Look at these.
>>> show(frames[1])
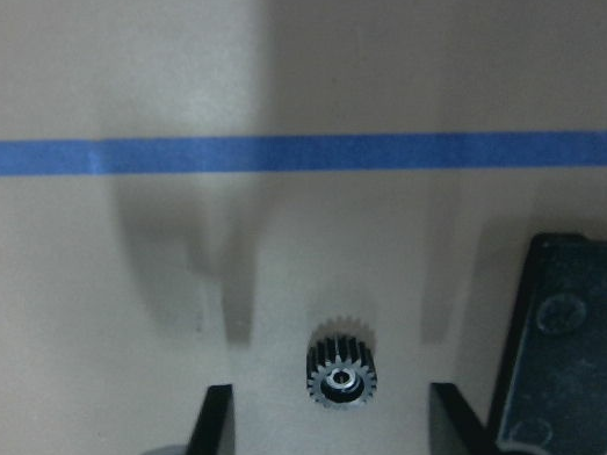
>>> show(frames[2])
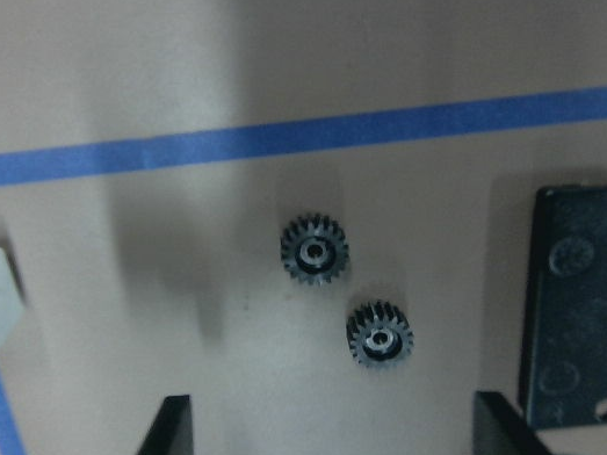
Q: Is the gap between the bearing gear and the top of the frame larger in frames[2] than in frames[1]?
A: no
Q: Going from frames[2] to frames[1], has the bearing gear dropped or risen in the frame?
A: dropped
